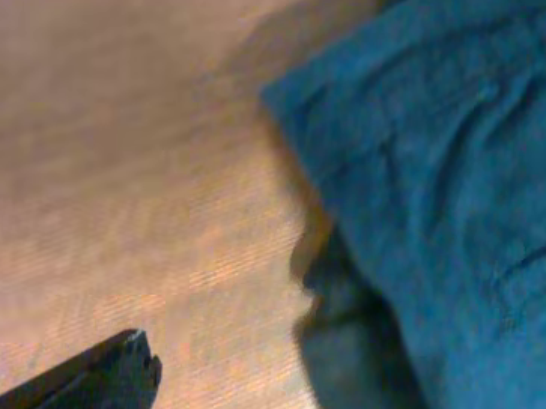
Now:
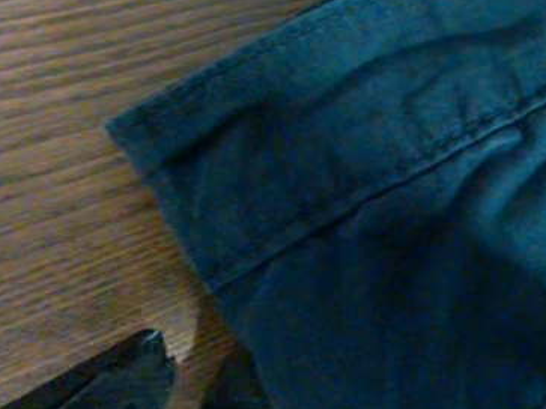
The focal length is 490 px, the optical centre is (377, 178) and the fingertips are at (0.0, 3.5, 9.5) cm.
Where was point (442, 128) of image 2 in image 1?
[449, 86]
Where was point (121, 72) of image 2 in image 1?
[260, 66]
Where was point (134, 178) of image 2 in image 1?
[272, 127]
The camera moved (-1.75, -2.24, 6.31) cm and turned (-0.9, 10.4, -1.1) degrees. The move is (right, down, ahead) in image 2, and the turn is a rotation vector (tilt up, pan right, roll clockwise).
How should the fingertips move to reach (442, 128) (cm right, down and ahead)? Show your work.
Same point in image 1: (449, 86)
Lens distortion: small
With the camera's turn undone = (449, 86) rotated by (0.9, -10.4, 1.1) degrees = (361, 80)
Parallax in x = 361 - 442 = -81 px
Pixels from centre = 361 - 377 = -16 px
Depth = (focal length * move right - pixels from centre * move ahead) / parallax = (490 * (-1.75) - (-16) * 6.31) / (-81) = (-857.5 - (-100.96)) / (-81) = -756.54 / (-81) = 9.3 cm
Right of the camera = (x - centre x) * depth / focal length = (442 - 377) * 9.3 / 490 = 1.2 cm
Down from the camera = (y - centre y) * depth / focal length = (128 - 178) * 9.3 / 490 = -0.9 cm
From the fingertips = (right, down, depth) - fingertips = (1.2, -0.9, 9.3) - (0.0, 3.5, 9.5) = (1.2, -4.4, -0.2) cm
Would the fingertips close on that exact spot? no
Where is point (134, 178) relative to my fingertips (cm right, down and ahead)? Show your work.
Same point in image 1: (272, 127)
Lens distortion: small
With the camera's turn undone = (272, 127) rotated by (0.9, -10.4, 1.1) degrees = (175, 113)
Parallax in y = 113 - 178 = -65 px
Pixels from centre = 113 - 178 = -65 px
Depth = (focal length * move down - pixels from centre * move ahead) / parallax = (490 * (-2.24) - (-65) * 6.31) / (-65) = (-1097.6 - (-410.15)) / (-65) = -687.45 / (-65) = 10.6 cm
Right of the camera = (x - centre x) * depth / focal length = (134 - 377) * 10.6 / 490 = -5.3 cm
Down from the camera = (y - centre y) * depth / focal length = (178 - 178) * 10.6 / 490 = 0.0 cm
From the fingertips = (right, down, depth) - fingertips = (-5.3, 0.0, 10.6) - (0.0, 3.5, 9.5) = (-5.3, -3.5, 1.1) cm
Would the fingertips close on that exact spot? no
